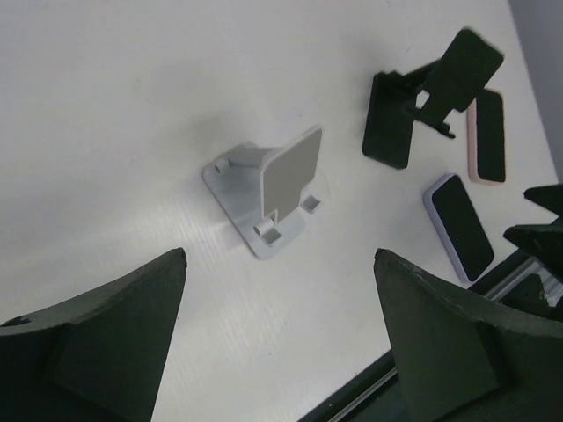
1. Lateral offset direction of the phone stand located at (239, 178) relative to the TCP: left or right?
Left.
2. What's the forward offset of the phone stand located at (239, 178) from the fingertips along the tool axis? Roughly is fine. Spell it out.
Seventeen centimetres.
